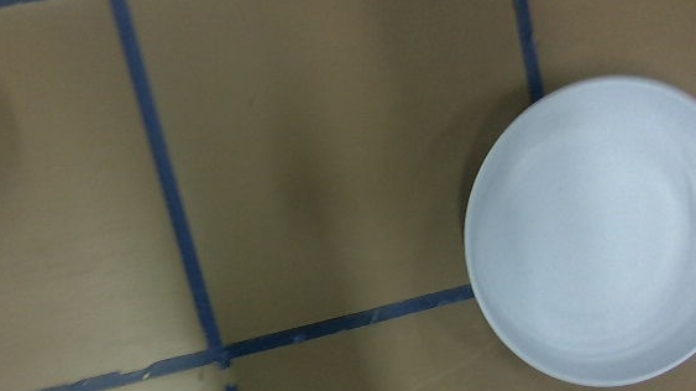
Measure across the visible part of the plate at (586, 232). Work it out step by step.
Actual span ≈ 19.4 cm
Opposite edges: (585, 81), (585, 384)
Apparent span = 384 - 81 = 303 px
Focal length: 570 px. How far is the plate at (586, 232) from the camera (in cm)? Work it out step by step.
Distance = focal length * actual span / apparent span = 570 * 19.4 / 303 = 36.5 cm
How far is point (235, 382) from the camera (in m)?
0.379
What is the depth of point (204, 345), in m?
0.374
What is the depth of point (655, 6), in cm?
38.0
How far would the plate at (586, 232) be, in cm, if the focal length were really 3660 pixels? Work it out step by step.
Distance = focal length * actual span / apparent span = 3660 * 19.4 / 303 = 234.3 cm
